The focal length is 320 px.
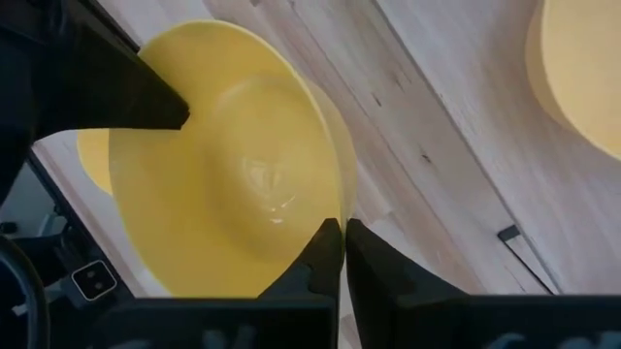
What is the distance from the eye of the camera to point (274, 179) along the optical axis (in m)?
0.166

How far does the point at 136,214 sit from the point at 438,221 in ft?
0.939

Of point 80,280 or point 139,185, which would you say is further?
point 80,280

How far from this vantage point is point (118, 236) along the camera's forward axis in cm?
42.2

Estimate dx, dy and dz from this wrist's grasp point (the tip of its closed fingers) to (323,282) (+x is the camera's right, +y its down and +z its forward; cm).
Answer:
(-0.8, 0.3, -4.6)

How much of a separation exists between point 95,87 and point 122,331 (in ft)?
0.383

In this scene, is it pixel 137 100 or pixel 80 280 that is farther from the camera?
pixel 80 280

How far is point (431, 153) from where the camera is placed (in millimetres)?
324

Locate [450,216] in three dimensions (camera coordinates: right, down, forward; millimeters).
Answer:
(146, 42, 331)

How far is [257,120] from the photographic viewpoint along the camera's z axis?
163 mm

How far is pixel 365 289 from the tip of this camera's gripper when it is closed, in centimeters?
3.3

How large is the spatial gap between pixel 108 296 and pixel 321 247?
0.451 metres

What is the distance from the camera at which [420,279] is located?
0.212 feet

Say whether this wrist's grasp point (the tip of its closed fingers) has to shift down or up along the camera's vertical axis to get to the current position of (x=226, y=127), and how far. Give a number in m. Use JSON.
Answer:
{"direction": "up", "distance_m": 0.045}

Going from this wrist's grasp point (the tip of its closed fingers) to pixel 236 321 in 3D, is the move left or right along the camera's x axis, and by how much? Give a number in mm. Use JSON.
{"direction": "left", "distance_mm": 19}

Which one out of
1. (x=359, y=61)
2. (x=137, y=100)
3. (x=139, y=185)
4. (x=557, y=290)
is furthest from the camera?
(x=359, y=61)

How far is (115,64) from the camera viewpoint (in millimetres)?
119

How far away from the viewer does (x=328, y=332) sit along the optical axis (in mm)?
37

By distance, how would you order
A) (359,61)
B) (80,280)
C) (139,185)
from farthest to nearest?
1. (80,280)
2. (359,61)
3. (139,185)

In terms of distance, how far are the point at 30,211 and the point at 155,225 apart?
17.05 inches

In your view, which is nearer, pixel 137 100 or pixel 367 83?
pixel 137 100

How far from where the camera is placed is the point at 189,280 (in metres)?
0.147

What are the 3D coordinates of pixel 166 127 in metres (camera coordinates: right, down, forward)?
(-0.073, -0.025, 0.158)

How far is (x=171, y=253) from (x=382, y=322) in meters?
0.121

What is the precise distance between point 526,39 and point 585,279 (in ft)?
0.455

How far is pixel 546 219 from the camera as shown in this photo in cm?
17.7

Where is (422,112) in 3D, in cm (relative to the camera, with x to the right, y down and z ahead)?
(11.2, -6.5, 31.9)
